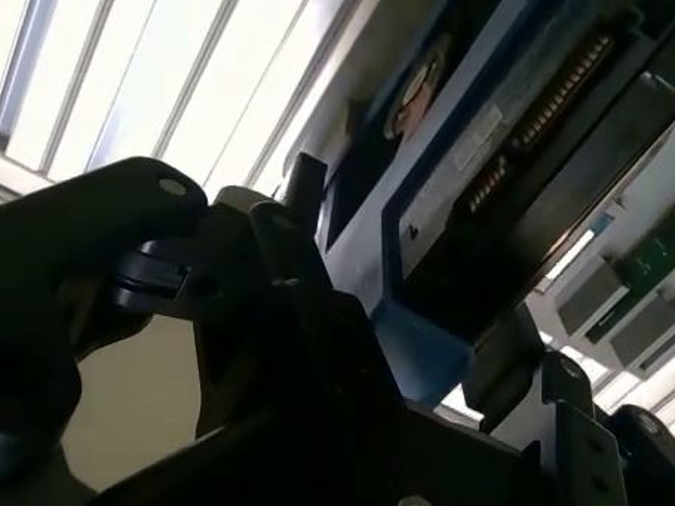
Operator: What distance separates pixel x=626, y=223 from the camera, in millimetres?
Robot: 253 mm
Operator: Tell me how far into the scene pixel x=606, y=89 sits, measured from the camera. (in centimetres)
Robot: 9 cm
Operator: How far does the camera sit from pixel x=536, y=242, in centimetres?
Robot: 10 cm
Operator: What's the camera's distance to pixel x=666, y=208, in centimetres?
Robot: 25 cm
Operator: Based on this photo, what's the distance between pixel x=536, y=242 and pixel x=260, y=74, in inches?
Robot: 7 in
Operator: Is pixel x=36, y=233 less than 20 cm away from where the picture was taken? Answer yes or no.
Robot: yes
